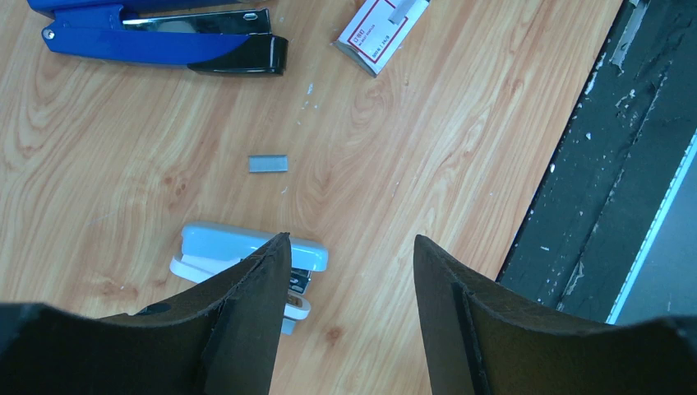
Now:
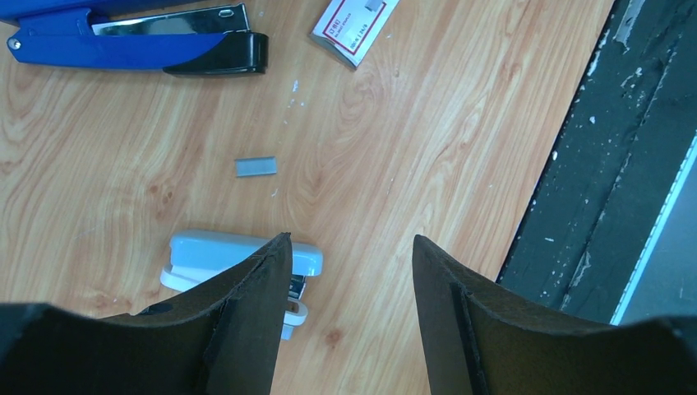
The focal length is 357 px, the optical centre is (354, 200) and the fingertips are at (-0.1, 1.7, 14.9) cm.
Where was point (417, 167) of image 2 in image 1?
[421, 172]
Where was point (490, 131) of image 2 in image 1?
[492, 141]
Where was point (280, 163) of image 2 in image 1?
[292, 162]
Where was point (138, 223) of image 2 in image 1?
[150, 212]
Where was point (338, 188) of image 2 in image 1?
[345, 189]
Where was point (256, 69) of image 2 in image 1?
[274, 70]
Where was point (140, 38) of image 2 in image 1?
[167, 35]
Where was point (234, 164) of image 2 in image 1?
[247, 160]
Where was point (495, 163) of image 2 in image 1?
[495, 172]
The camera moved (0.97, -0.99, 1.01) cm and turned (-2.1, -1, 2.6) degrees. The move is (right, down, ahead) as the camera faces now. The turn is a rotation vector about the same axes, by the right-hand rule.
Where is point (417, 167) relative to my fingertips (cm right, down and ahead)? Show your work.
Match in image 1: (421, 172)
Lens distortion: small, but the shift is too small to rely on once the turn is undone
Depth ≈ 28.0 cm
Right of the camera = (x - centre x) × depth / focal length = (417 - 354) × 28.0 / 357 = 4.9 cm
Down from the camera = (y - centre y) × depth / focal length = (167 - 200) × 28.0 / 357 = -2.6 cm
Offset = (right, down, depth) - fingertips = (4.9, -2.6, 28.0) - (-0.1, 1.7, 14.9) = (5.0, -4.3, 13.1) cm
Is that point where the fingertips would close? no
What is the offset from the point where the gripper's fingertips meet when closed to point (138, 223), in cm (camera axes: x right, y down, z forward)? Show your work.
Match in image 1: (150, 212)
Lens distortion: small
Without the rotation = (150, 212) rotated by (2.1, 1, -2.6) degrees = (159, 208)
Shift in x = 159 - 138 = 21 px
Pixels from centre = 159 - 354 = -195 px
Depth = (focal length × move right - pixels from centre × move ahead) / shift = (357 × 0.97 - (-195) × 1.01) / 21 = (346.29 - (-196.95)) / 21 = 543.24 / 21 = 25.9 cm
Right of the camera ≈ -15.9 cm
Down from the camera ≈ 1.7 cm
Offset = (right, down, depth) - fingertips = (-15.9, 1.7, 25.9) - (-0.1, 1.7, 14.9) = (-15.8, 0.0, 11.0) cm
Is that point where the fingertips would close? no
